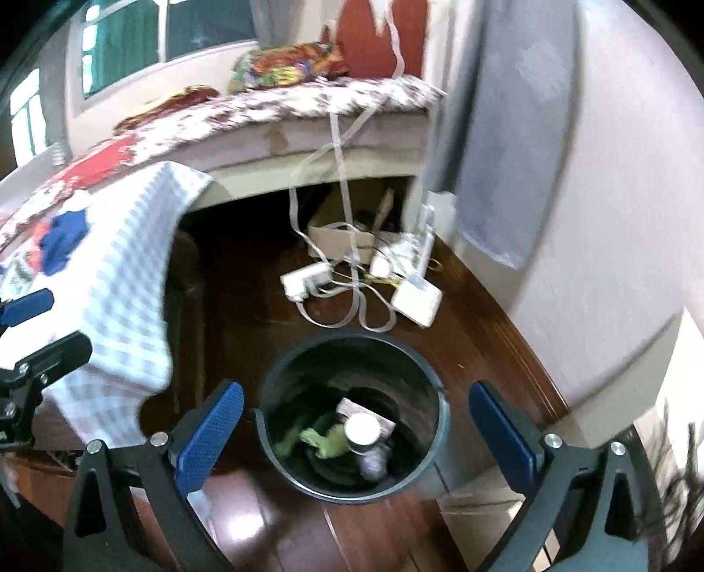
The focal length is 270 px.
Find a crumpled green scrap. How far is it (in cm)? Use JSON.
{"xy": [328, 440], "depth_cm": 46.2}
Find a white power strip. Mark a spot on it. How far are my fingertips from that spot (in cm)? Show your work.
Where the fingertips would meet: at (357, 378), depth ≈ 12.9 cm
White power strip: at (305, 279), depth ≈ 73.0 cm
Ahead = object depth - fingertip depth = 73.0 - 12.9 = 60.1 cm
Right of the fingertips ≈ -13.7 cm
Down from the fingertips ≈ -10.2 cm
Total distance = sqrt(ahead^2 + right^2 + down^2) = sqrt(60.1^2 + (-13.7)^2 + (-10.2)^2) = 62.5 cm
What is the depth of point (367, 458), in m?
0.426
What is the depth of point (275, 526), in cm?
37.1
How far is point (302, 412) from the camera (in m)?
0.453
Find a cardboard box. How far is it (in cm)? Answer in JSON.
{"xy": [338, 238], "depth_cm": 79.1}
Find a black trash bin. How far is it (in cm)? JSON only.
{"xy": [281, 383], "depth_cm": 35.8}
